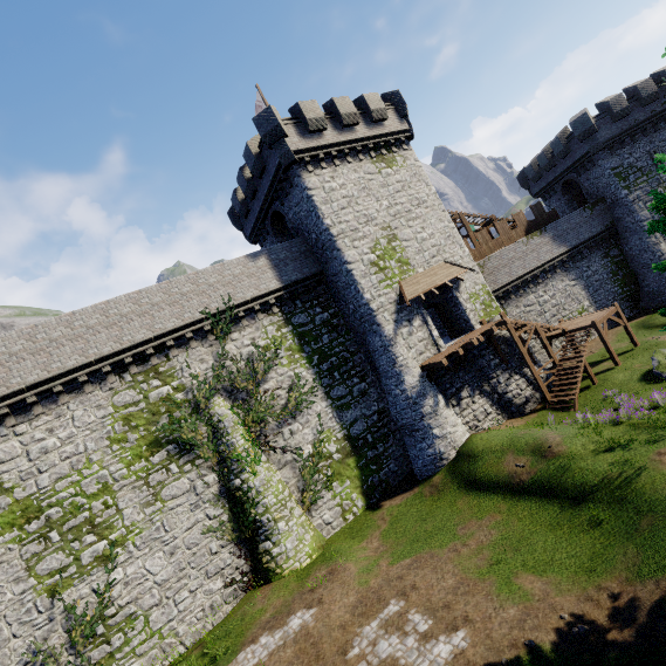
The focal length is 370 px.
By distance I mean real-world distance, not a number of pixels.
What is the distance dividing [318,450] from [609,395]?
16383mm

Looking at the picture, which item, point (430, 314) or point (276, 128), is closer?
point (276, 128)

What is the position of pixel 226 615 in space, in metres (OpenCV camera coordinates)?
(-4.98, 13.20, 17.74)

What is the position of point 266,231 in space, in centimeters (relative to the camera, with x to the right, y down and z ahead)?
(-496, -762, 2808)

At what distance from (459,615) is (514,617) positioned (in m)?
1.77

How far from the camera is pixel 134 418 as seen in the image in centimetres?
1831

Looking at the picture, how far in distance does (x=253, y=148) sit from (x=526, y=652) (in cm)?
2608

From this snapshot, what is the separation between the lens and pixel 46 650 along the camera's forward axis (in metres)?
15.2

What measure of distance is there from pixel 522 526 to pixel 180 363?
1728cm

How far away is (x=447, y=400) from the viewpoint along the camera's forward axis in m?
22.6

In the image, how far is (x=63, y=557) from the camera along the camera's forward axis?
16.1 metres

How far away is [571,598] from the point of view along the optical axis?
10475mm

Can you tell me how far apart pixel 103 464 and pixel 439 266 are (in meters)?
21.5

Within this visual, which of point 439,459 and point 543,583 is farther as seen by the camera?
point 439,459

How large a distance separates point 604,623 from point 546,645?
1572mm

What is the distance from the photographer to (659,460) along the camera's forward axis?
12.5m

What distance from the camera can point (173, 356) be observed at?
19508 mm

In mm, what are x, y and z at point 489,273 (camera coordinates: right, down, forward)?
(12199, -4665, 28743)

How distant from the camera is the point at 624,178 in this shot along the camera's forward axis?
29812 mm

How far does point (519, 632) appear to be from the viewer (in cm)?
1018

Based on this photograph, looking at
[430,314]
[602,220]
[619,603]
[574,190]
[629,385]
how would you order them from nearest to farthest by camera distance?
1. [619,603]
2. [629,385]
3. [430,314]
4. [602,220]
5. [574,190]

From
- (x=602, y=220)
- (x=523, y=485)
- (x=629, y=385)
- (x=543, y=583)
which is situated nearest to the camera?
(x=543, y=583)

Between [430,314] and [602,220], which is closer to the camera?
[430,314]
